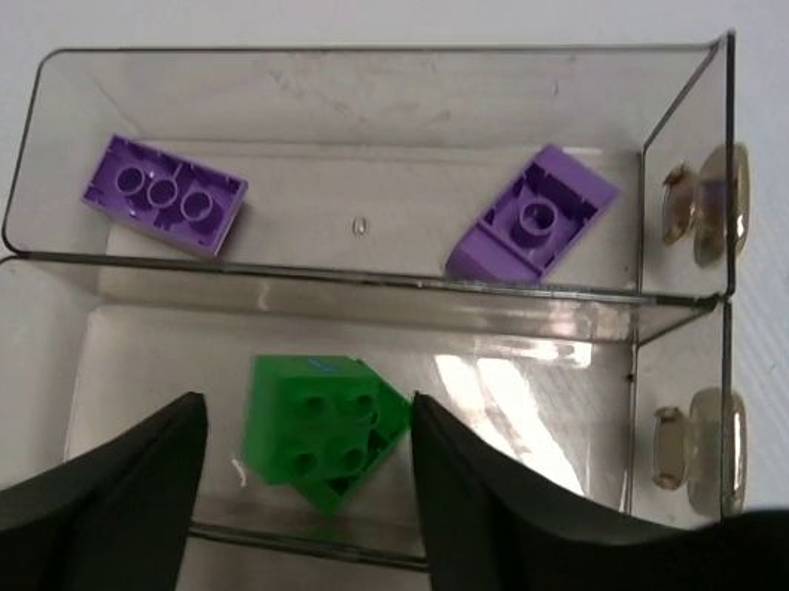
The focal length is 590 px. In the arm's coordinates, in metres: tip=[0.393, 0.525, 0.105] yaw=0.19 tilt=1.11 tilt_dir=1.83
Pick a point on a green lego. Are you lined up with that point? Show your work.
Green lego: at (313, 413)
Spot straight below the gripper: (329, 422)
Gap right in the picture ≈ -0.005 m
Gap up in the picture ≈ 0.002 m
Picture right, in the arm's axes = (cos(yaw), sin(yaw)) = (cos(0.19), sin(0.19)) = (0.982, 0.189)
Picture up, in the arm's axes = (-sin(yaw), cos(yaw)) = (-0.189, 0.982)
Move = gap right · picture right + gap up · picture up = -0.005 · (0.982, 0.189) + 0.002 · (-0.189, 0.982) = (-0.005, 0.001) m
Goal = tip + move = (0.393, 0.525) + (-0.005, 0.001) = (0.388, 0.526) m
Distance to move = √((-0.005)² + 0.001²) = 0.005 m
Lined up (within 0.02 m)? 0.005 < 0.02, so yes
